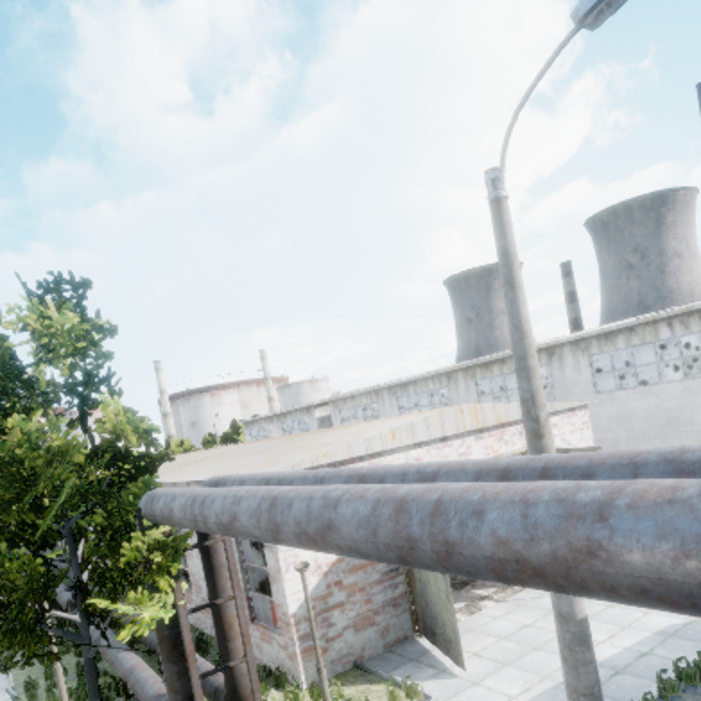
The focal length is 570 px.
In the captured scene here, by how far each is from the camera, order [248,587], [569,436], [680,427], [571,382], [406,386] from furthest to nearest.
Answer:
[406,386], [571,382], [680,427], [569,436], [248,587]

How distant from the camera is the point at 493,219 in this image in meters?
8.50

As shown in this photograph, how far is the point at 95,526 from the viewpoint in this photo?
10.4 m

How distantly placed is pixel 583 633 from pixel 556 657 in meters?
5.16

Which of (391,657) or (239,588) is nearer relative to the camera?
(239,588)

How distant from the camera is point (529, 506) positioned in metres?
2.85

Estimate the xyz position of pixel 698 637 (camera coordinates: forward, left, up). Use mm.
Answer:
(11630, -7432, -6176)

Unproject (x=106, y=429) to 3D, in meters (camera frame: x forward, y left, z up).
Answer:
(9.89, 4.30, -1.45)

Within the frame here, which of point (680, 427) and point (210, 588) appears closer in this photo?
point (210, 588)

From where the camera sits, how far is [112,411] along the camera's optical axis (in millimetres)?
9468

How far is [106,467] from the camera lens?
927cm

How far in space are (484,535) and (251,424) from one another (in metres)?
63.0

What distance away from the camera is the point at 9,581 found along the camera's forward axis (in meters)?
8.37

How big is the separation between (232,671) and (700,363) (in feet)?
138

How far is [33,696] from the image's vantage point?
45.9ft

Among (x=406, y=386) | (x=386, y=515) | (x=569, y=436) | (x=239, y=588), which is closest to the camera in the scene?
(x=386, y=515)

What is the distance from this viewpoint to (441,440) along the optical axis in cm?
1597

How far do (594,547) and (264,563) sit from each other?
686 inches

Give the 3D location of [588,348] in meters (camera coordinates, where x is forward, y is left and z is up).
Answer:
(30.64, -12.40, -0.20)

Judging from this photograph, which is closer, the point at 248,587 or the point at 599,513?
the point at 599,513

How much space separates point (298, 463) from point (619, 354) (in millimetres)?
40178

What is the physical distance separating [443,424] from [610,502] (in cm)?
1343

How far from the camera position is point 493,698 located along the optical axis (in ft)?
34.3
